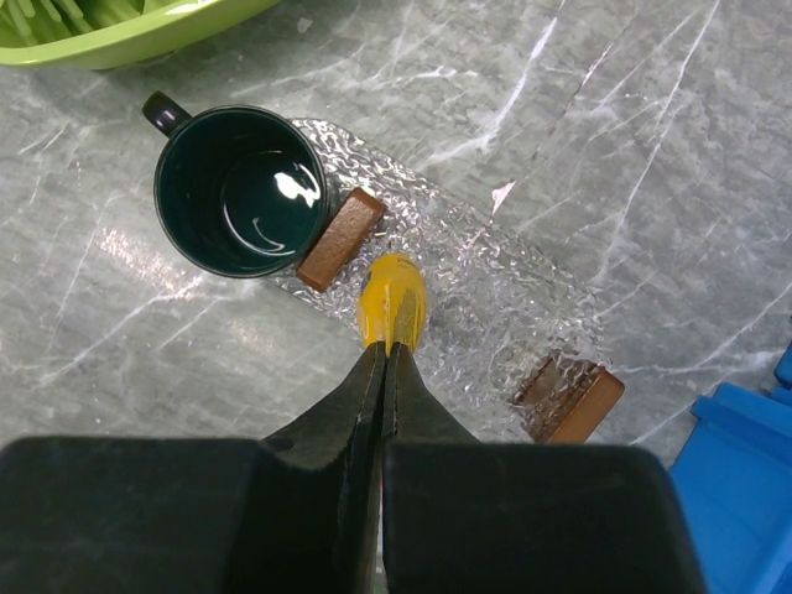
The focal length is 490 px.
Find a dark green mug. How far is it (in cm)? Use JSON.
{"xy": [240, 185], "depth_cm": 32.3}
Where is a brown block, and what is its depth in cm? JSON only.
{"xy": [361, 210], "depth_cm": 26.0}
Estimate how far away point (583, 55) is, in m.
0.34
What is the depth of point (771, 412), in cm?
30.2
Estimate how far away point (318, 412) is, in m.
0.09
